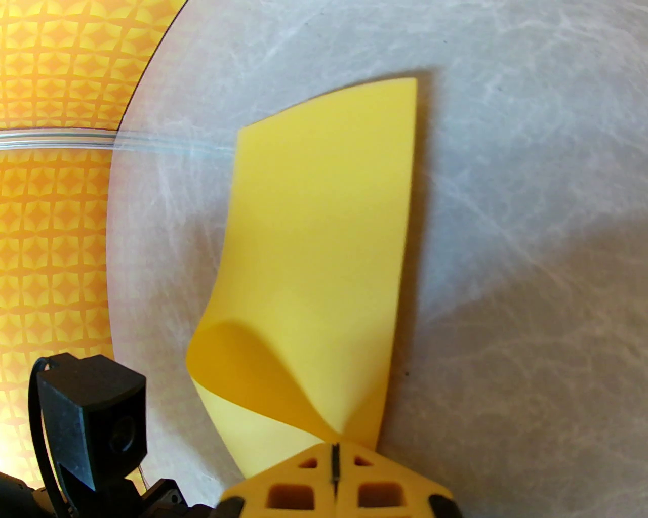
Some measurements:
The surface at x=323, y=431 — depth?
3.8 inches
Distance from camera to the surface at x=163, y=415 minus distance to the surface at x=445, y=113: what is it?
7.8 inches
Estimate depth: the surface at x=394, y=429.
3.4 inches
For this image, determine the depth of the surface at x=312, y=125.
3.9 inches
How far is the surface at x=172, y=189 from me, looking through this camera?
8.3 inches
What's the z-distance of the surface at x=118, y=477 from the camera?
3.7 inches
